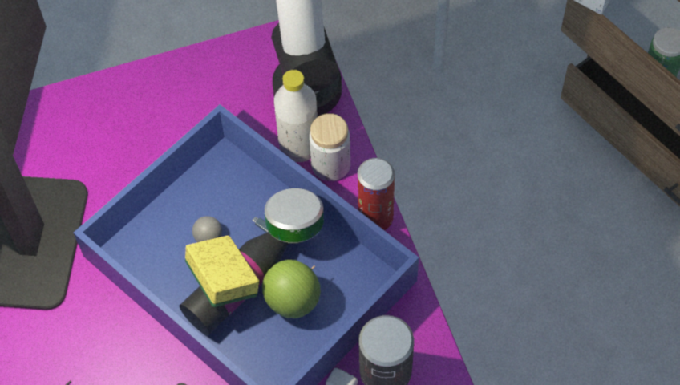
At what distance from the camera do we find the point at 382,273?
1854 mm

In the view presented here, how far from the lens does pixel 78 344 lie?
1810 mm

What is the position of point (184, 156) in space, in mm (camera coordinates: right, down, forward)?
(-238, -54, 1919)

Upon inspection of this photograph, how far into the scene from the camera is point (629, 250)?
2.912m

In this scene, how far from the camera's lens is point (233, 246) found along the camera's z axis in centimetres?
181.3

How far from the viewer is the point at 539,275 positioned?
288.4cm

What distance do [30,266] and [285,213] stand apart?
394 mm

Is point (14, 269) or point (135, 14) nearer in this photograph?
point (14, 269)

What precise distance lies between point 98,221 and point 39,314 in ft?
0.524

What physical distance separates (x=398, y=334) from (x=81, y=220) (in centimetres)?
53.9

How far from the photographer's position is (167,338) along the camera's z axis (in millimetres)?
1812

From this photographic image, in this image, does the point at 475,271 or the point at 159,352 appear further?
the point at 475,271

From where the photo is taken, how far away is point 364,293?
6.031 ft

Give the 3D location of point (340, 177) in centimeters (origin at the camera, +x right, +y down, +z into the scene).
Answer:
(0.1, -2.3, 193.3)

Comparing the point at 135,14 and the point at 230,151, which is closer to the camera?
the point at 230,151

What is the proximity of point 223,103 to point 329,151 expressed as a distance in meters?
0.246

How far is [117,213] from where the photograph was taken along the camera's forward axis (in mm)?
1865
